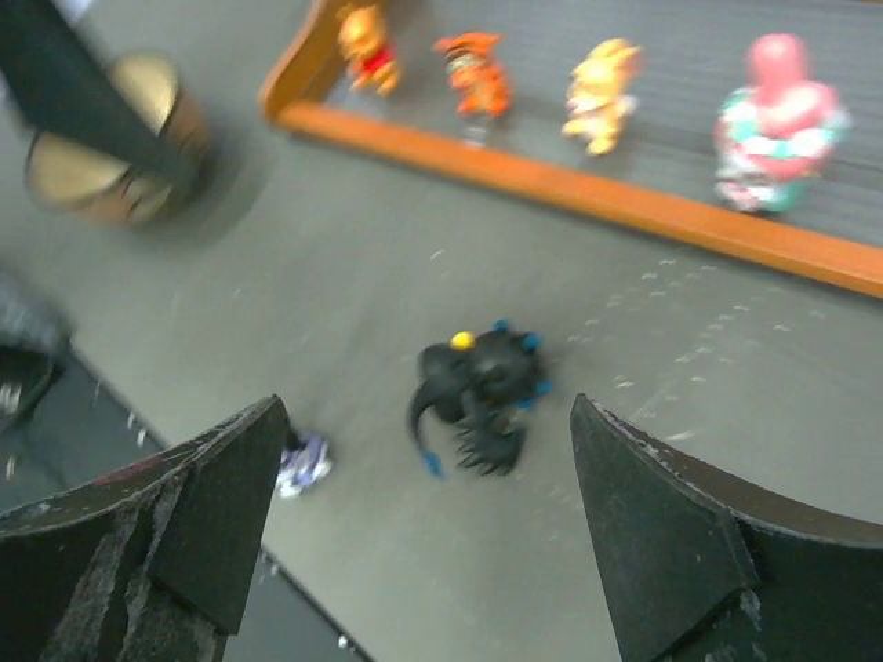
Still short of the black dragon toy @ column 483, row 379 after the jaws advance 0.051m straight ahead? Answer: yes
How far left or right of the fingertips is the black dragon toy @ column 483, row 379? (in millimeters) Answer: right 24mm
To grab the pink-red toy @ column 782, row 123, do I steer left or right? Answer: right
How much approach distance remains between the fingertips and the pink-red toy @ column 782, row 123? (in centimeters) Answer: 11.6cm
